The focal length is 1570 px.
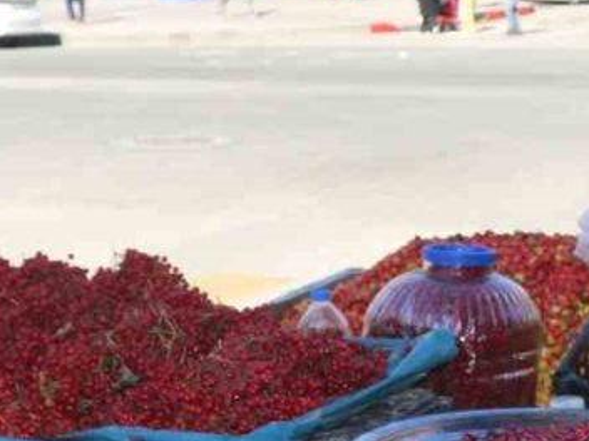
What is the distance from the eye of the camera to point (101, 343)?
346 cm

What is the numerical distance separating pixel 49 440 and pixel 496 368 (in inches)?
44.1

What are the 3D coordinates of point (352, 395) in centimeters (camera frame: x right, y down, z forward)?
(12, 36, 328)

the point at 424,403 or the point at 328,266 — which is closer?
the point at 424,403

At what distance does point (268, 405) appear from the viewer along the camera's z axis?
3234 millimetres

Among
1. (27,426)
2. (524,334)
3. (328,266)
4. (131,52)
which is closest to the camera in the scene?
(27,426)

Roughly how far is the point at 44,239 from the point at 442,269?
6613 millimetres

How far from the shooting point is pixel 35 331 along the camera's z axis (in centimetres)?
354

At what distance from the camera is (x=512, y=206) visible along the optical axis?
10.9m

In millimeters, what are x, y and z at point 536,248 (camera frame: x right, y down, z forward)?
(861, 100, 5550)

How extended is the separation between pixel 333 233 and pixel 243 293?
1.88 m

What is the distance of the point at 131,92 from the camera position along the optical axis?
1989 centimetres

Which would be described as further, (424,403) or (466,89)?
(466,89)

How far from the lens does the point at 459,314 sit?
12.5 feet

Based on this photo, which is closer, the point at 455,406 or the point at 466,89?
the point at 455,406

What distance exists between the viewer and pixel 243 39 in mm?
32089

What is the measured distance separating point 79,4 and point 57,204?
2596 centimetres

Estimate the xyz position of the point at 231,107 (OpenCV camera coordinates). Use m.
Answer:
(-0.68, -1.26, 17.75)

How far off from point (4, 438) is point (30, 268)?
2.49 ft

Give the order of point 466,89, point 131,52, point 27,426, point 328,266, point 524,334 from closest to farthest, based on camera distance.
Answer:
1. point 27,426
2. point 524,334
3. point 328,266
4. point 466,89
5. point 131,52

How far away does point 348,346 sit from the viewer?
3.56 meters

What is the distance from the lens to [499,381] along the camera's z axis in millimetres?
3834

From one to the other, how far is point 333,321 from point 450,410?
18.0 inches
